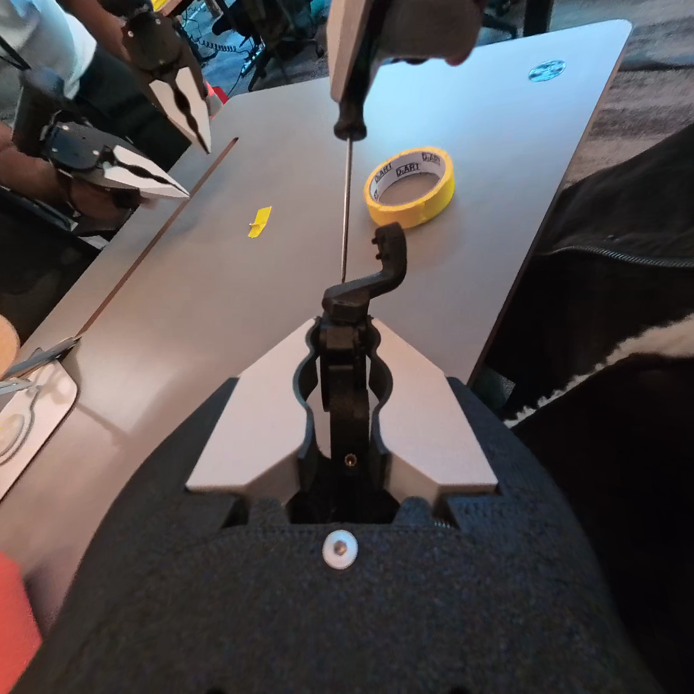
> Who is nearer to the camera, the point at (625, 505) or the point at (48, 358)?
point at (625, 505)
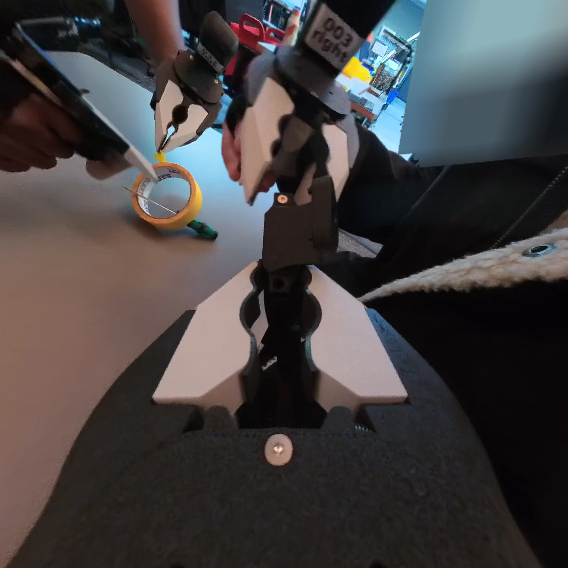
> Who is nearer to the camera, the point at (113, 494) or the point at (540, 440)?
point at (113, 494)
